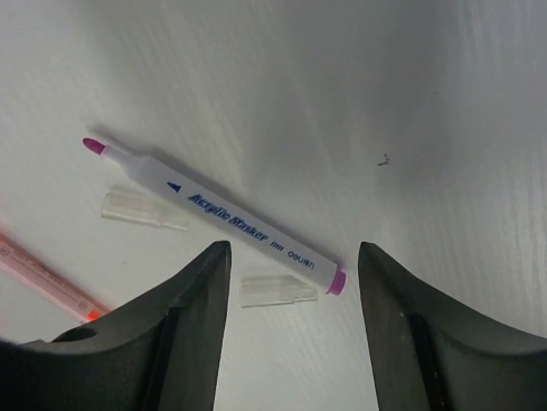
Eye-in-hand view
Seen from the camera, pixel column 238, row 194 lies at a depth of 16.8 cm.
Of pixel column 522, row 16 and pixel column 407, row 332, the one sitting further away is pixel column 522, row 16.
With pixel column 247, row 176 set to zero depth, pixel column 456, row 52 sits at -3.3 cm.
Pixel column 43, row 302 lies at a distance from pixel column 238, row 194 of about 11.8 cm.
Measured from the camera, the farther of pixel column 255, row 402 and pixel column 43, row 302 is pixel column 255, row 402.
